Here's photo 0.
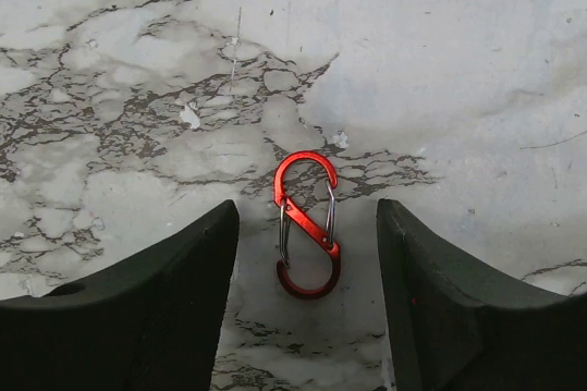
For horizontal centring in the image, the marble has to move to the left.
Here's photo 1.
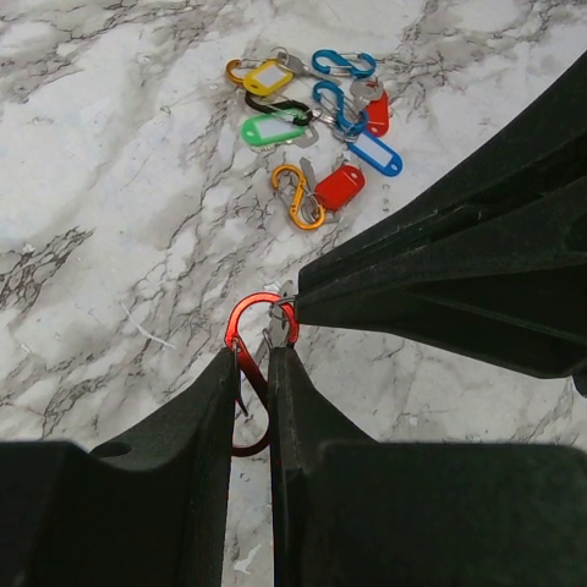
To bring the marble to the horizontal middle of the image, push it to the right.
